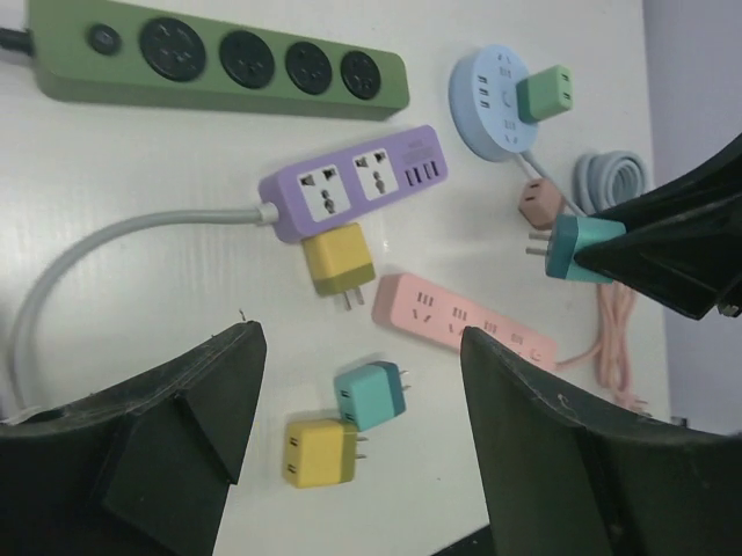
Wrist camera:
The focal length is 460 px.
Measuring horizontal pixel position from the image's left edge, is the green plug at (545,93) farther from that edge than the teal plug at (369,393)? yes
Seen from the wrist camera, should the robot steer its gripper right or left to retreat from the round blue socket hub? left
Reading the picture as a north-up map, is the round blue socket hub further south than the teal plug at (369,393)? no
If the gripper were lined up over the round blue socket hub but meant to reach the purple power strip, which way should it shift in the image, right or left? left
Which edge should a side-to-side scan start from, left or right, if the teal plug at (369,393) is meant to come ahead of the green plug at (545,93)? left
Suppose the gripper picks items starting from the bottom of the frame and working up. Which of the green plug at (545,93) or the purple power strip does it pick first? the purple power strip
